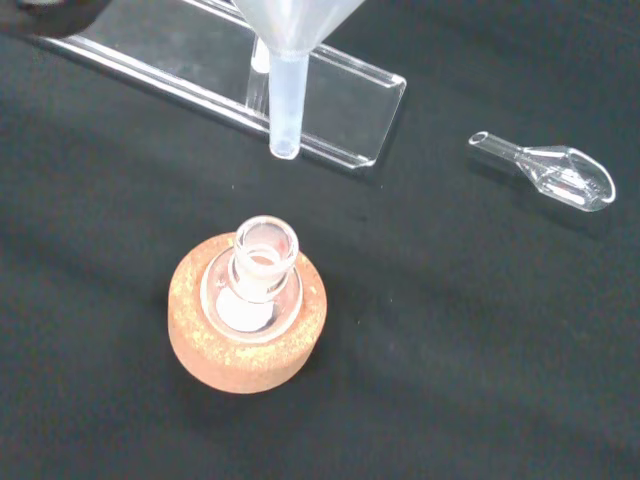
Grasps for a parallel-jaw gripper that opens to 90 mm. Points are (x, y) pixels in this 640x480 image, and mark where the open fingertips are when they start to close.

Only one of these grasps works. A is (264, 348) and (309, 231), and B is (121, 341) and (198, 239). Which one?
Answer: A

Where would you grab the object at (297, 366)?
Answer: [[203, 224], [335, 289]]

